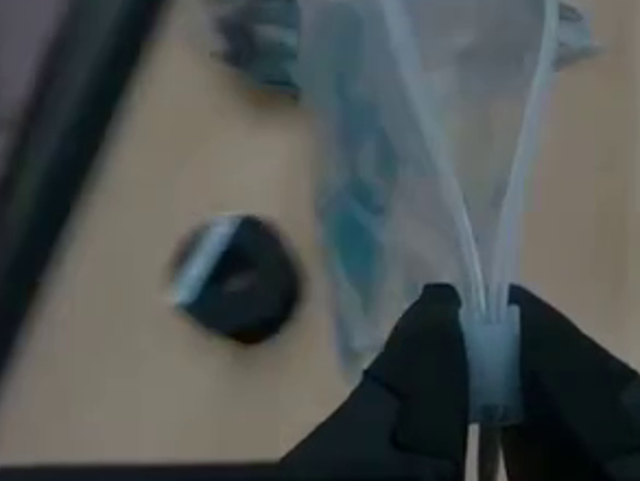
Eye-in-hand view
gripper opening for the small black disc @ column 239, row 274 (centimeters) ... 7.2
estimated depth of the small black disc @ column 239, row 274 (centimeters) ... 38.8
